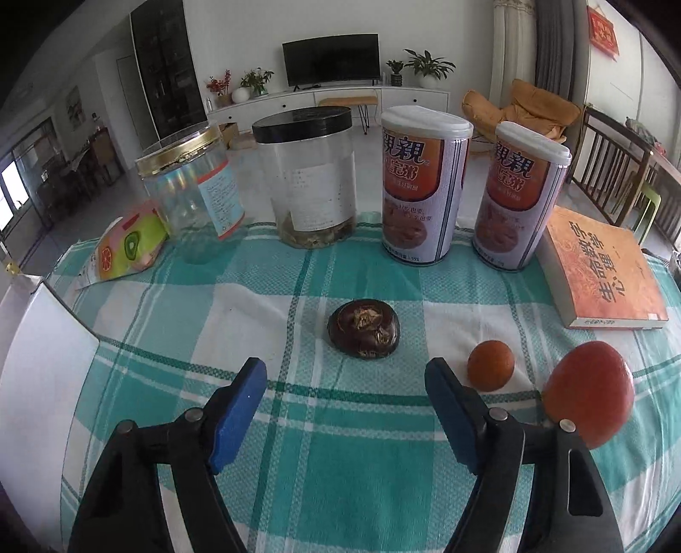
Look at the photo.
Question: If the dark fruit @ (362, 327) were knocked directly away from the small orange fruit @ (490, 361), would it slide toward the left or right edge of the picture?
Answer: left

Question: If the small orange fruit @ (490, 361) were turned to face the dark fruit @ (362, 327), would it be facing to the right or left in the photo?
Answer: left

